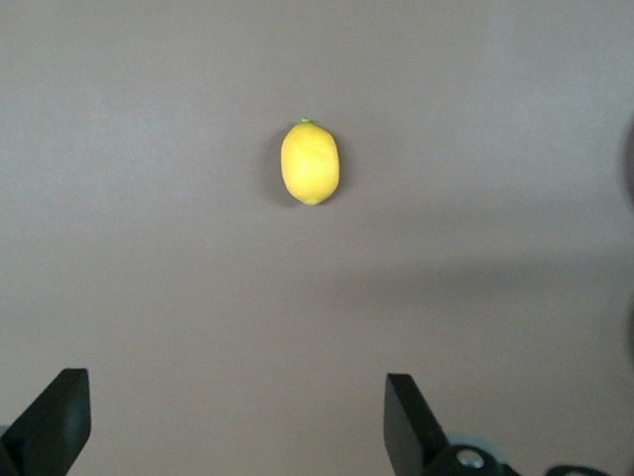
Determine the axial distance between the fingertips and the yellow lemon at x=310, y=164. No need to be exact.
approximately 35 centimeters
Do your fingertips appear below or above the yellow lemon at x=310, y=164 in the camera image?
below
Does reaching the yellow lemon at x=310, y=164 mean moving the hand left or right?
right
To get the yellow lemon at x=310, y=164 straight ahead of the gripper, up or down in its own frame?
up
